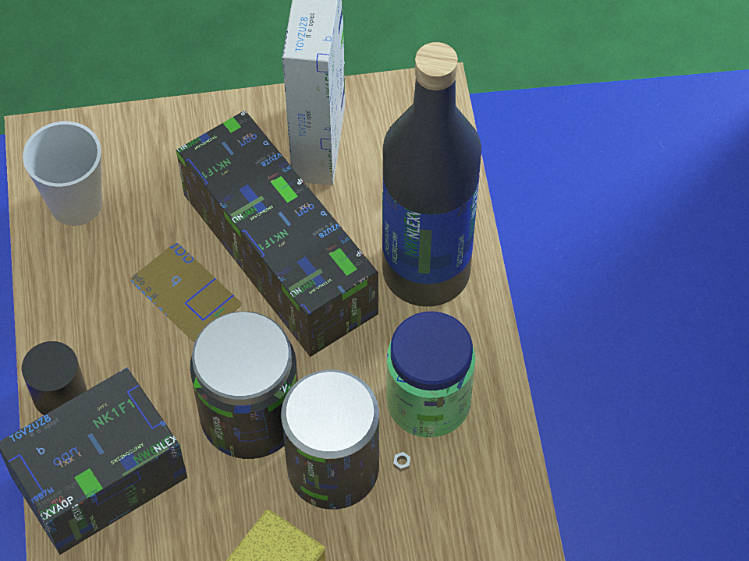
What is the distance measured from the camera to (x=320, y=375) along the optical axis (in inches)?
53.53

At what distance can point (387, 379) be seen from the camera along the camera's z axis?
1419 mm

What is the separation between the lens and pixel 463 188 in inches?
53.77

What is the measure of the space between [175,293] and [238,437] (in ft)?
0.570

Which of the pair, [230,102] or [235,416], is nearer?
[235,416]

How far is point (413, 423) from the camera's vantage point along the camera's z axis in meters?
1.430

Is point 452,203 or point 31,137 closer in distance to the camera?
point 452,203

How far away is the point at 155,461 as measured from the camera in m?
1.377

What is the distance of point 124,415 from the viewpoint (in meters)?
1.390

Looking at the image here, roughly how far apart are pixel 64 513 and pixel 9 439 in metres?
0.077

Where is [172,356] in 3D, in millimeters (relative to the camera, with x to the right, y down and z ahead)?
(-169, 64, 1491)

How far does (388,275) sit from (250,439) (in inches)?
7.77

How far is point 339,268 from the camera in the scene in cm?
144.7

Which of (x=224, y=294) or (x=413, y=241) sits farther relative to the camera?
(x=224, y=294)

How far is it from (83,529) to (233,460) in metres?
0.134

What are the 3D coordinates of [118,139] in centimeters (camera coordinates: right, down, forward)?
(-23.0, -12.6, 159.7)

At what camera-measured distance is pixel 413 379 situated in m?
1.370
